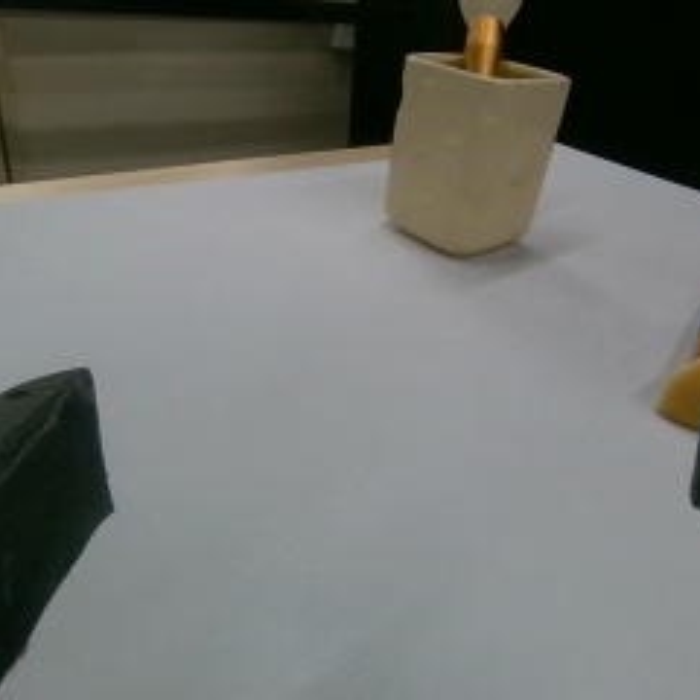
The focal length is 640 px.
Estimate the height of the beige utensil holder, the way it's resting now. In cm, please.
10.8 cm
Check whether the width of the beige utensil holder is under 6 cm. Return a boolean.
false
